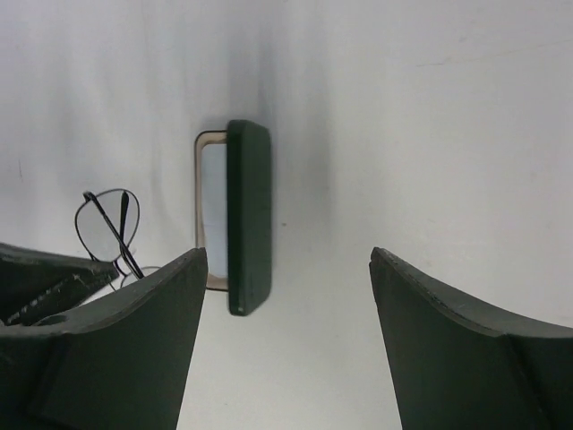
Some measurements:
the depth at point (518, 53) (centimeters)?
Around 30 cm.
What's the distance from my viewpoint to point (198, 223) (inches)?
Around 15 in.
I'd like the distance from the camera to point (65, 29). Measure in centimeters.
Around 39 cm.
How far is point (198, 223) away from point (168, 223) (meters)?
Around 0.04 m.
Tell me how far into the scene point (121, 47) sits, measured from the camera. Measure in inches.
Around 15 in.
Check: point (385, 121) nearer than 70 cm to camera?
Yes.
